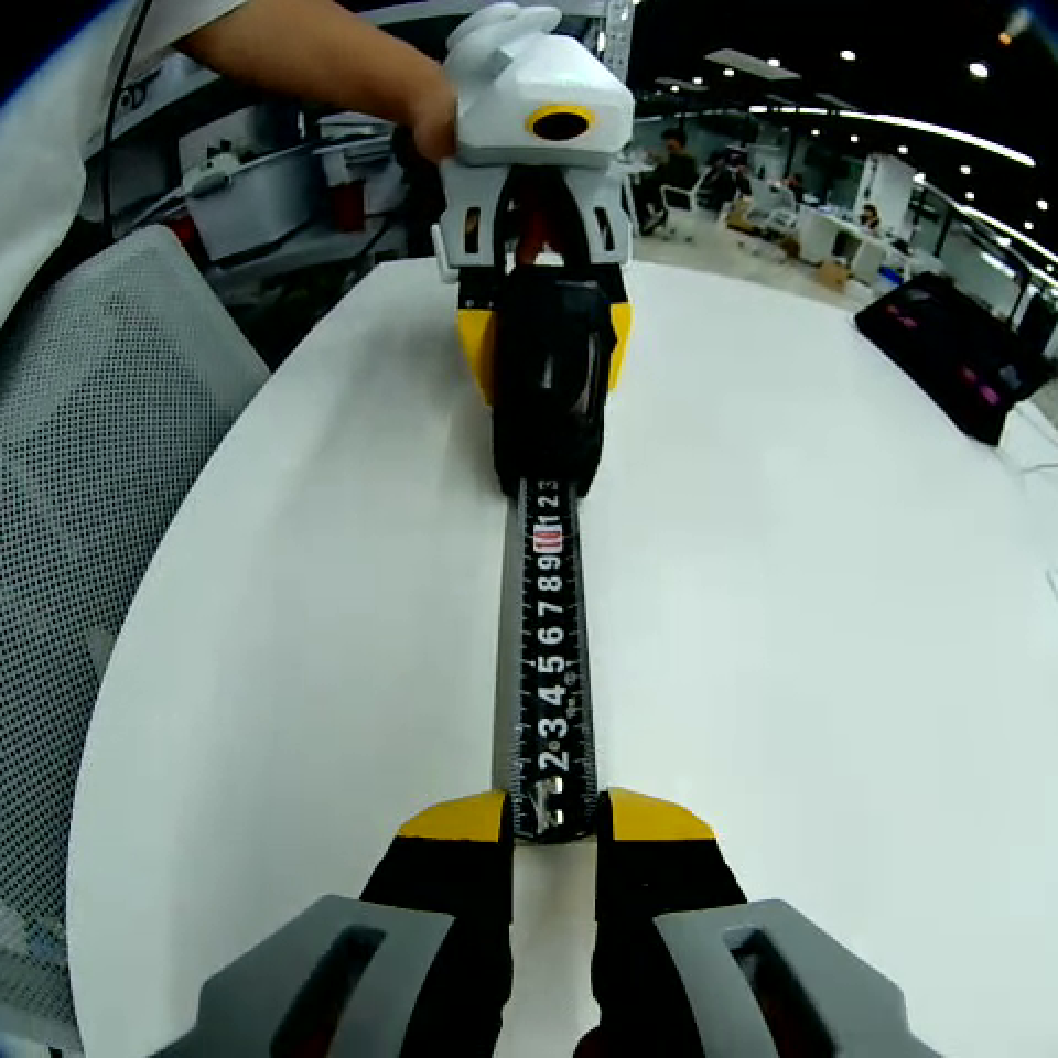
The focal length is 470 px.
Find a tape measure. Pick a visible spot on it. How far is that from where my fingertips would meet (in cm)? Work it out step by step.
Where the fingertips would meet: pixel (570, 771), depth ≈ 12.5 cm
Tape measure: pixel (554, 792), depth ≈ 11.1 cm
Ahead = object depth - fingertip depth = 11.1 - 12.5 = -1.4 cm
Right of the fingertips ≈ -0.5 cm
Down from the fingertips ≈ -0.1 cm
Total distance = √(ahead² + right² + down²) = √((-1.4)² + (-0.5)² + (-0.1)²) = 1.5 cm
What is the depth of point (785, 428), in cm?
26.3
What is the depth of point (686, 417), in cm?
25.9
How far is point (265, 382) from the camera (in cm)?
28.8
